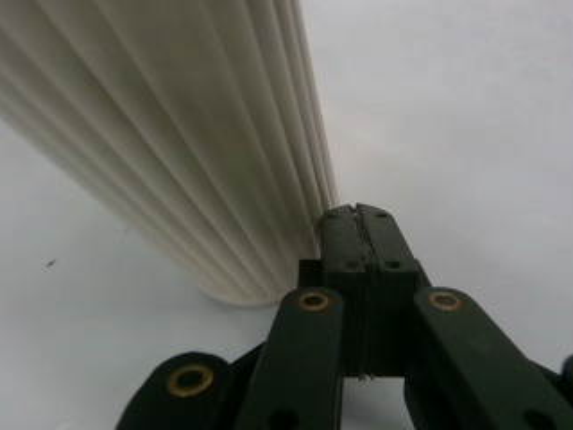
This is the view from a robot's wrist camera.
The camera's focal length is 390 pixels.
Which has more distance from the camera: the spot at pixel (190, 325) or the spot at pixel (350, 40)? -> The farther one is the spot at pixel (350, 40).
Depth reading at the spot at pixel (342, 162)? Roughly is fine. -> About 14 cm.
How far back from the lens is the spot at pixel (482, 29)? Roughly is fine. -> Approximately 16 cm.
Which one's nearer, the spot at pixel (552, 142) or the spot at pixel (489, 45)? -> It looks like the spot at pixel (552, 142) is nearer.
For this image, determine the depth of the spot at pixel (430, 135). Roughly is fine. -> It's about 14 cm away.
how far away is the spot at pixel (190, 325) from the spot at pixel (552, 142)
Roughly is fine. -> My estimate is 14 cm.
